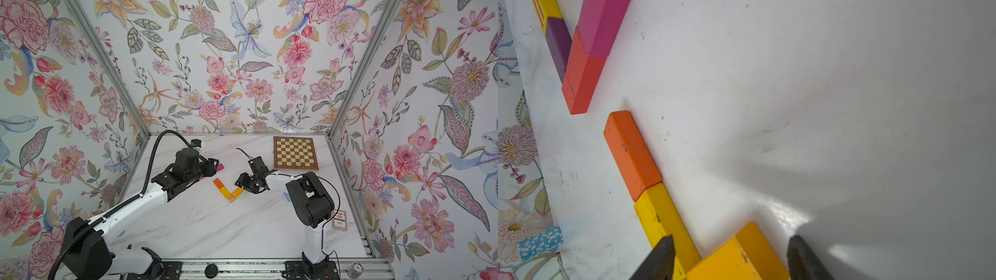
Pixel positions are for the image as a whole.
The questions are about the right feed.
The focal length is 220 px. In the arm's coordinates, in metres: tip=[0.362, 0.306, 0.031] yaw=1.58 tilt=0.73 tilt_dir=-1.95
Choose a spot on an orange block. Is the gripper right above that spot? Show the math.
Orange block: at (631, 153)
Where the gripper would land: (737, 244)
Offset right in the picture ~ -0.094 m
Offset up in the picture ~ 0.022 m
Picture right, in the arm's axes = (cos(yaw), sin(yaw)) = (cos(1.58), sin(1.58)) = (-0.009, 1.000)
Picture up, in the arm's axes = (-sin(yaw), cos(yaw)) = (-1.000, -0.009)
Move = offset right * picture right + offset up * picture up = -0.094 * (-0.009, 1.000) + 0.022 * (-1.000, -0.009) = (-0.021, -0.094) m
Target = tip + move = (0.362, 0.306) + (-0.021, -0.094) = (0.341, 0.212) m
Length of the move = sqrt((-0.021)**2 + (-0.094)**2) = 0.096 m
Lined up (within 0.02 m)? 0.096 >= 0.02, so no
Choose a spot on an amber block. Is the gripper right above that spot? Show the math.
Amber block: at (735, 274)
Where the gripper would land: (737, 244)
Offset right in the picture ~ -0.001 m
Offset up in the picture ~ -0.015 m
Picture right, in the arm's axes = (cos(yaw), sin(yaw)) = (cos(1.58), sin(1.58)) = (-0.009, 1.000)
Picture up, in the arm's axes = (-sin(yaw), cos(yaw)) = (-1.000, -0.009)
Move = offset right * picture right + offset up * picture up = -0.001 * (-0.009, 1.000) + (-0.015) * (-1.000, -0.009) = (0.015, -0.001) m
Target = tip + move = (0.362, 0.306) + (0.015, -0.001) = (0.377, 0.305) m
Length of the move = sqrt(0.015**2 + (-0.001)**2) = 0.015 m
Lined up (within 0.02 m)? 0.015 < 0.02, so yes
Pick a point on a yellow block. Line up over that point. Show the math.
Yellow block: at (662, 220)
Where the gripper would land: (737, 244)
Offset right in the picture ~ -0.063 m
Offset up in the picture ~ -0.015 m (measured in the arm's xy plane; from this camera angle, the point appears above the landing spot)
Picture right, in the arm's axes = (cos(yaw), sin(yaw)) = (cos(1.58), sin(1.58)) = (-0.009, 1.000)
Picture up, in the arm's axes = (-sin(yaw), cos(yaw)) = (-1.000, -0.009)
Move = offset right * picture right + offset up * picture up = -0.063 * (-0.009, 1.000) + (-0.015) * (-1.000, -0.009) = (0.016, -0.063) m
Target = tip + move = (0.362, 0.306) + (0.016, -0.063) = (0.378, 0.243) m
Length of the move = sqrt(0.016**2 + (-0.063)**2) = 0.065 m
Lined up to begin with (within 0.02 m)? 0.065 >= 0.02, so no
